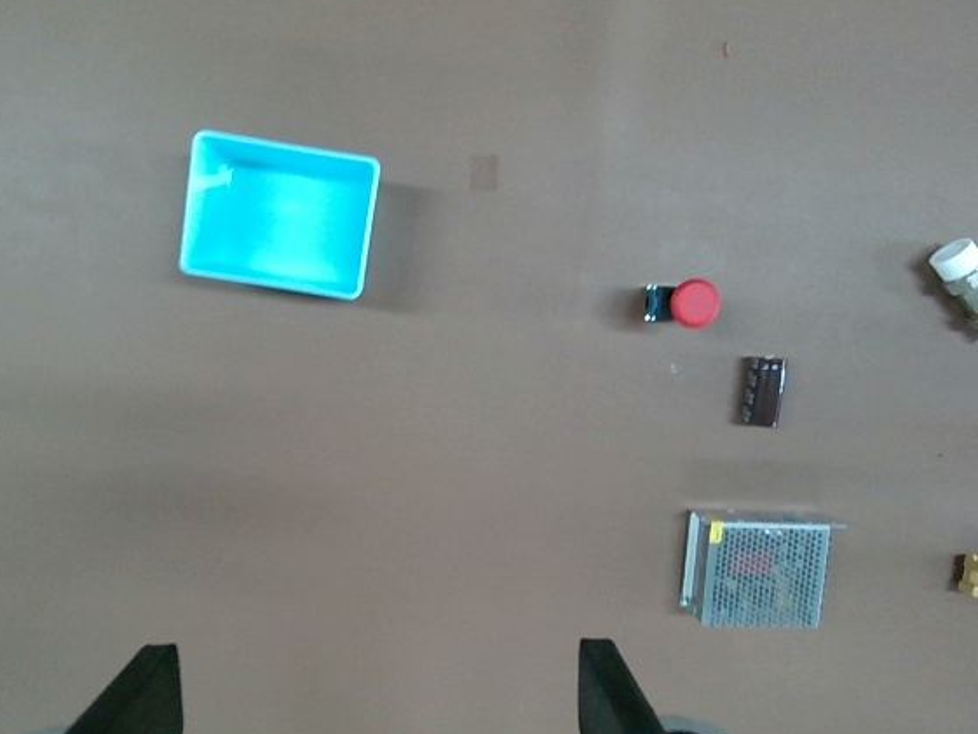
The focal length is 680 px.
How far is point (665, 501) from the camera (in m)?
0.62
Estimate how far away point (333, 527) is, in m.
0.62
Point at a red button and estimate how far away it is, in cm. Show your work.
Location: (696, 299)
Opposite edges: (670, 303), (719, 303)
Apparent size = 719 - 670 = 49 px
Real size ≈ 4.0 cm
Distance from the camera = focal length · real size / apparent size = 680 · 4.0 / 49 = 55.5 cm
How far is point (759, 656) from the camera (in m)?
0.65
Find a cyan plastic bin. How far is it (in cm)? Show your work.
Location: (278, 215)
Opposite edges: (187, 201), (369, 229)
Apparent size = √((369 - 187)² + (229 - 201)²) = 184 px
Real size ≈ 15.1 cm
Distance from the camera = focal length · real size / apparent size = 680 · 15.1 / 184 = 55.8 cm
